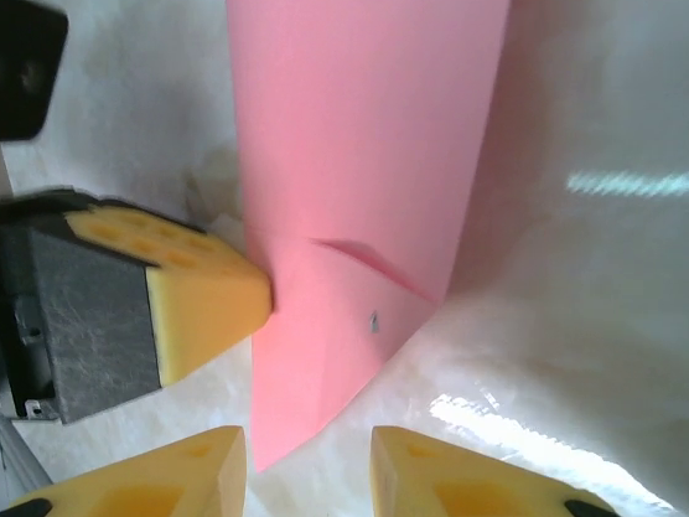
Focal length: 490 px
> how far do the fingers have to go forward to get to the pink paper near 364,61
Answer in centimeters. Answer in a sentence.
For the fingertips to be even with the pink paper near 364,61, the arm must advance 5.8 centimeters.
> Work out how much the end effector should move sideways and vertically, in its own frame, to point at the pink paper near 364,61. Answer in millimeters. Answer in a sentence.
The sideways and vertical offset from the gripper's axis to the pink paper near 364,61 is 14 millimeters right and 66 millimeters up.
